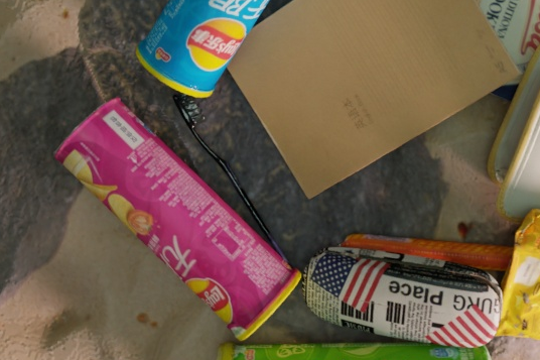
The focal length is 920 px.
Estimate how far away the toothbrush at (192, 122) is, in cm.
77.7
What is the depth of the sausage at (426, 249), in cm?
77.9
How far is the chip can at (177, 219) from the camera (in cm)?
74.4
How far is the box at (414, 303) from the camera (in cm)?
75.0
